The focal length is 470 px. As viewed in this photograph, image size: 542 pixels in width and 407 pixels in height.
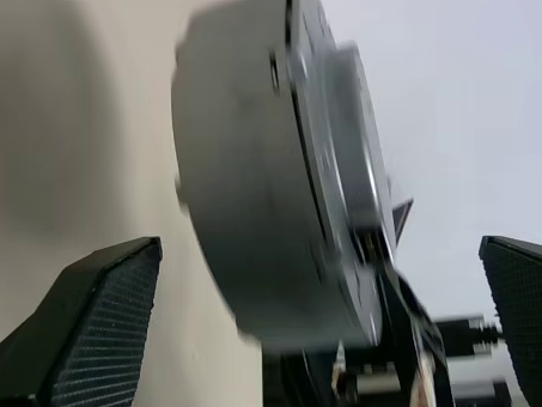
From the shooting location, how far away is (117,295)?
79 mm

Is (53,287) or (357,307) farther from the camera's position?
(357,307)

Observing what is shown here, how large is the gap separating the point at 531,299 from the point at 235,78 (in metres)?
0.066

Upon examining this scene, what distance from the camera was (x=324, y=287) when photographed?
0.090 meters

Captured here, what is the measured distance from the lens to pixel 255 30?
92mm

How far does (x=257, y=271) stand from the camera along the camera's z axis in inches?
3.54

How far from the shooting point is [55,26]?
17.1 cm

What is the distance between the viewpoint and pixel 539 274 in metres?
0.079

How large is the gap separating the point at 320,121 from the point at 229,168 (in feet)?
0.063

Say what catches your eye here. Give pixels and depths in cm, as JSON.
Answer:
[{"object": "housing", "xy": [273, 164], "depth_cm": 8.2}]

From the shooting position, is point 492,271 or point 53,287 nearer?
point 53,287

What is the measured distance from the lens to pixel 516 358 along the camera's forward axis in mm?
88

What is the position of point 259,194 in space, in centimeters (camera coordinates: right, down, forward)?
(-0.2, -0.2, 8.4)

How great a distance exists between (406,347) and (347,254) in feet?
0.255

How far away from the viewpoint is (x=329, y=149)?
9.1 centimetres

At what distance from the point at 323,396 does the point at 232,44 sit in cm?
11.8

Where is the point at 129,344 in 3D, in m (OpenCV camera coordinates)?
(-0.025, 0.024, 0.083)
